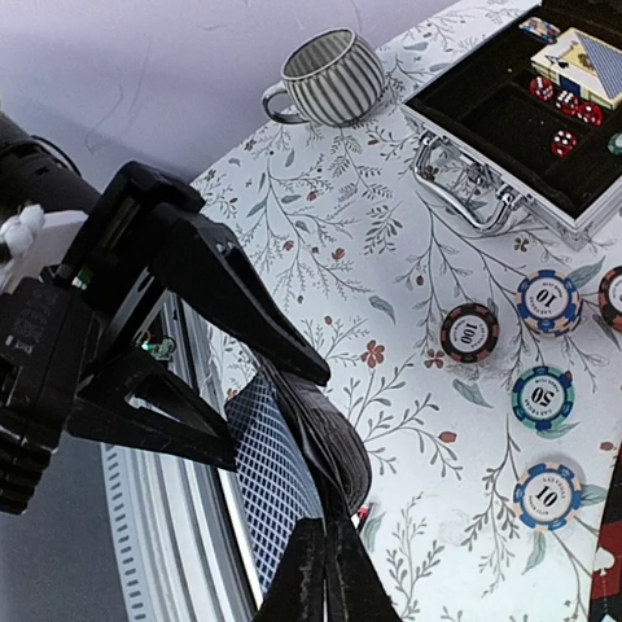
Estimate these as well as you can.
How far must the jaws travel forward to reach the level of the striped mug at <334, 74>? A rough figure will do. 15 inches in the pointing direction.
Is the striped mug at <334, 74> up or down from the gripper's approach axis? Go up.
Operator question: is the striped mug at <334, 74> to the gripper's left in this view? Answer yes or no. No.
